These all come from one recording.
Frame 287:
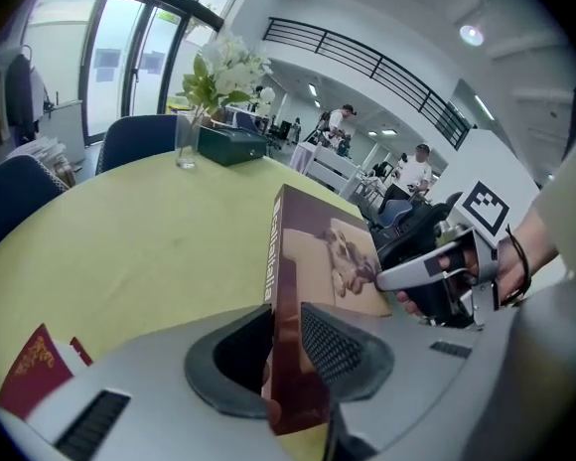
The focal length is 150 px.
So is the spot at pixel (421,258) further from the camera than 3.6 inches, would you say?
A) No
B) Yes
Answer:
B) Yes
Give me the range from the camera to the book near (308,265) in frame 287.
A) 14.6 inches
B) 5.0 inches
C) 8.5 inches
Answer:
B) 5.0 inches
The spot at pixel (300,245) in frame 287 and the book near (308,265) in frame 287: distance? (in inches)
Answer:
0.7 inches
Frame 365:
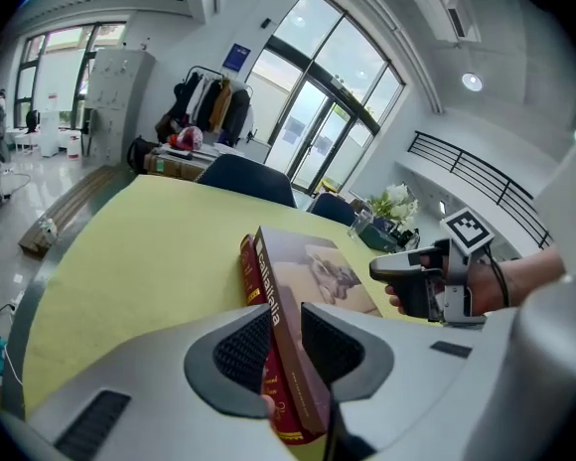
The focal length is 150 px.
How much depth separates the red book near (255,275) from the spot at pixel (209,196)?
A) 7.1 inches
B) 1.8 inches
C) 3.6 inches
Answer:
A) 7.1 inches
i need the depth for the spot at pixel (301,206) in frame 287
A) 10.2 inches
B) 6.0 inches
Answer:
B) 6.0 inches
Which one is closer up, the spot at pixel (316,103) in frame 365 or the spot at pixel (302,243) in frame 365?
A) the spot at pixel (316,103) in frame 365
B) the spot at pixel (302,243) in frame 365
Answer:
B) the spot at pixel (302,243) in frame 365
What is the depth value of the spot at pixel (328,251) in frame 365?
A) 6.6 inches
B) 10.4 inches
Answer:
B) 10.4 inches
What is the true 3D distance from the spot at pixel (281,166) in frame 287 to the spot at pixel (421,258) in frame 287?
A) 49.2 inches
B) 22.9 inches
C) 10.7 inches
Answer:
B) 22.9 inches
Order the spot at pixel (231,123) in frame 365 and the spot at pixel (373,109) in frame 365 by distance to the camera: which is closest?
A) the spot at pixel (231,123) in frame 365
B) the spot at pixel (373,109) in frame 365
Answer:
A) the spot at pixel (231,123) in frame 365
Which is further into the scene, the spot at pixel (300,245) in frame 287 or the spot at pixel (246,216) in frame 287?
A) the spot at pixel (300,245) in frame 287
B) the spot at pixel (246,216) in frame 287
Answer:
B) the spot at pixel (246,216) in frame 287
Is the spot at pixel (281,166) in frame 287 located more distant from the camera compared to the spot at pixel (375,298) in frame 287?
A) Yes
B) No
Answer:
A) Yes
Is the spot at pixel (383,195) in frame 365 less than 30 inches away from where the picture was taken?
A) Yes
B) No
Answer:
A) Yes
